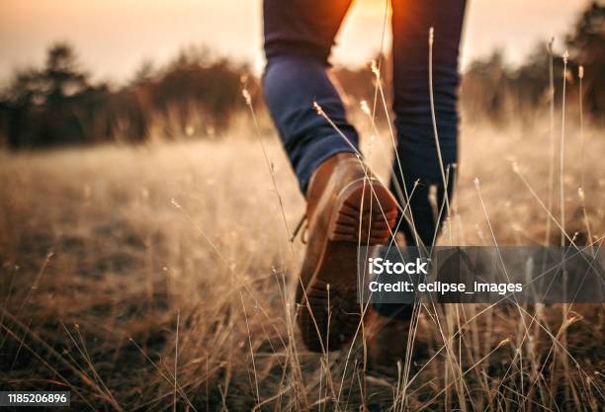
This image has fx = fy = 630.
Longest side of the brown leather boot at pixel <336, 248> — how long? Answer in cm. Return JSON.
Answer:
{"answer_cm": 29.0}
Teleop here, how wide is the brown leather boot at pixel <336, 248> so I can set the jaws? Answer in cm. Return JSON.
Answer:
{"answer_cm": 11.0}
What's the range from the camera to the brown leather boot at pixel <336, 248>? Answer in cm. Return JSON.
Answer:
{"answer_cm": 91.1}
